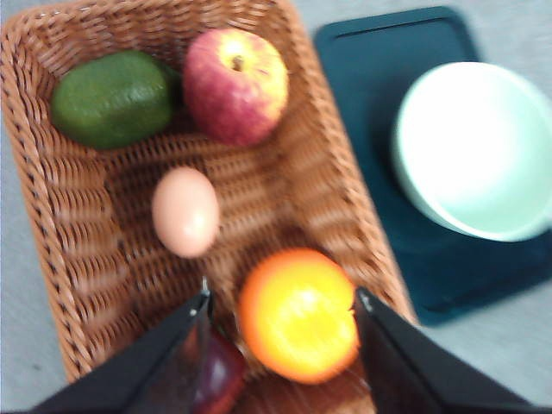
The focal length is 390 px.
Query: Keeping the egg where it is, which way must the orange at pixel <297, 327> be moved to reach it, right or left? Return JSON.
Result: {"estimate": "left"}
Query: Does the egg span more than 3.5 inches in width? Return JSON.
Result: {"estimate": false}
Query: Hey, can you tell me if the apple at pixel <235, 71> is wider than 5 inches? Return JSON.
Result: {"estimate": false}
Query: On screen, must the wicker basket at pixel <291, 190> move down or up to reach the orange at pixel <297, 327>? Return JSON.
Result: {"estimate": "down"}
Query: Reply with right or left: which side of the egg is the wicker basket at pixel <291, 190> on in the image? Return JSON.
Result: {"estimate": "right"}
